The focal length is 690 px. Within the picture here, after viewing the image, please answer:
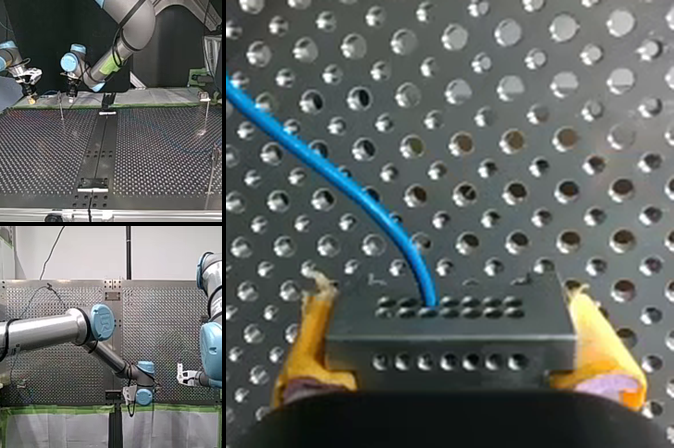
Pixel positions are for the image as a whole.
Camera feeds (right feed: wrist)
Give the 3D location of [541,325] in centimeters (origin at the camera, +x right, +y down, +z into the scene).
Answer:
(1.6, 1.7, 11.8)

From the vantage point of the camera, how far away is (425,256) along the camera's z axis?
28.3cm

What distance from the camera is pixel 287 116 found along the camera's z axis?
280 mm

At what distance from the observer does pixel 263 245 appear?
0.971 feet

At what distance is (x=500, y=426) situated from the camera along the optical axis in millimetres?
85

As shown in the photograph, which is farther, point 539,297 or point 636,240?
point 636,240

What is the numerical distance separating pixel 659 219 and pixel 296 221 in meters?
0.147

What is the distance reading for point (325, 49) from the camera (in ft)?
0.886

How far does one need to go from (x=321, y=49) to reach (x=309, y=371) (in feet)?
0.592

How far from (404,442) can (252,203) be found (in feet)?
0.744

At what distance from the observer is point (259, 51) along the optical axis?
278 millimetres

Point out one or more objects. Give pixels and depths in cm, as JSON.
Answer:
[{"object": "connector", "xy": [450, 345], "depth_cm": 11.6}]

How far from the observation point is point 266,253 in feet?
0.975

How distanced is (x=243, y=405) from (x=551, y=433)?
0.868ft

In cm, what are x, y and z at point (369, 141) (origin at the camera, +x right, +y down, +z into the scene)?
(-3.2, -3.3, 27.7)

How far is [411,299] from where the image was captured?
12.8cm

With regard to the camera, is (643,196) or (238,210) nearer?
(643,196)

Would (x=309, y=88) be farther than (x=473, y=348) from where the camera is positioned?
Yes
